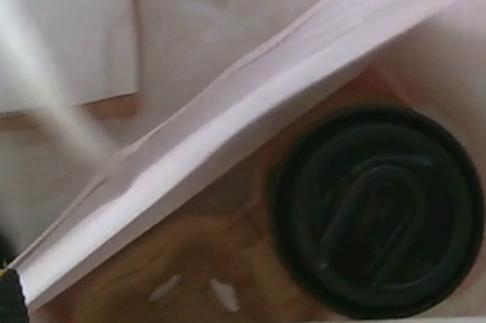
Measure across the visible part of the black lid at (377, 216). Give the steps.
Real size: about 8.4 cm
Edges: (373, 107), (381, 316)
Size in the image = sqrt((381 - 373)^2 + (316 - 107)^2) = 209 px
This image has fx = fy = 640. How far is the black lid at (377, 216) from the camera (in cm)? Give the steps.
Distance from the camera = focal length * real size / size in the image = 640 * 8.4 / 209 = 25.7 cm
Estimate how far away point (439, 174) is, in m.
0.262
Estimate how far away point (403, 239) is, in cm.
26.2
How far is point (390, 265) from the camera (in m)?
0.260
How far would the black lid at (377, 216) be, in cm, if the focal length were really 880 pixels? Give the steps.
Distance from the camera = focal length * real size / size in the image = 880 * 8.4 / 209 = 35.4 cm
